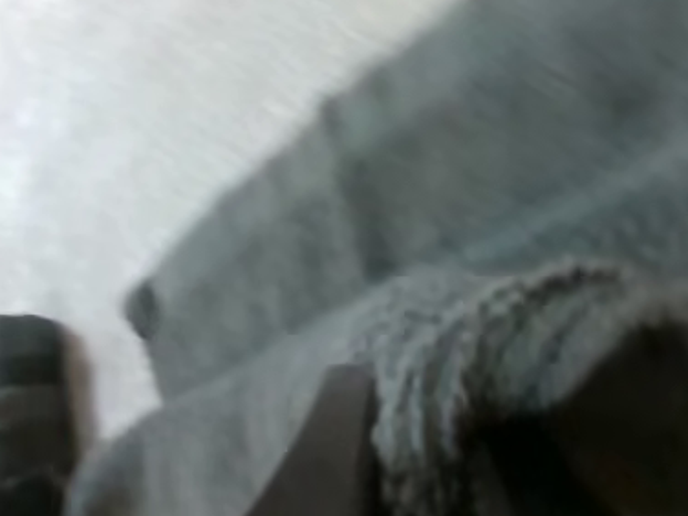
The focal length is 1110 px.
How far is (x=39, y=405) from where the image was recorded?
0.455 m

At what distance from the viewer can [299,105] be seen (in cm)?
28.3

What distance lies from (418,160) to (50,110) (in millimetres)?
282

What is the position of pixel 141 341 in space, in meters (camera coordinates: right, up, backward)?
(-0.067, -0.028, -0.373)

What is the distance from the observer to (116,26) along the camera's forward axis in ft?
1.330

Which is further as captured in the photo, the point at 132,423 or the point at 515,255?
the point at 132,423

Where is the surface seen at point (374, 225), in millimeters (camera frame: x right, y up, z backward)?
(7, 7, -252)

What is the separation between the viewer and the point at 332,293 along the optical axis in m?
0.269

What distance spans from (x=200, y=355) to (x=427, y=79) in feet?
0.434

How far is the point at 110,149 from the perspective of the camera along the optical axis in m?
0.411

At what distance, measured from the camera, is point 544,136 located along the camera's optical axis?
204mm

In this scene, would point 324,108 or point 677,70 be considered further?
point 324,108

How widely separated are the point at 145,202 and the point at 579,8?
214mm

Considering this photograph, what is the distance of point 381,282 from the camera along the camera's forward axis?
250mm

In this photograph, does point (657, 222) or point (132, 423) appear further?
point (132, 423)

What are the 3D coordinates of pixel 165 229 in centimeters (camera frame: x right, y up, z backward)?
(-5.8, 0.9, -36.3)

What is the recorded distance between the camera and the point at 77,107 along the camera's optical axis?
0.445m

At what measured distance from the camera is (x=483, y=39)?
8.58 inches

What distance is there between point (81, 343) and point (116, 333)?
40mm

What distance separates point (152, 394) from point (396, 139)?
162 mm

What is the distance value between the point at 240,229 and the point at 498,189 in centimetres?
11.2

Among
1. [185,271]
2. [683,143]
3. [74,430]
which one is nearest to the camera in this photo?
[683,143]

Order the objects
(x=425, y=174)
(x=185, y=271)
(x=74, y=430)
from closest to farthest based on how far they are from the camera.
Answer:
(x=425, y=174), (x=185, y=271), (x=74, y=430)
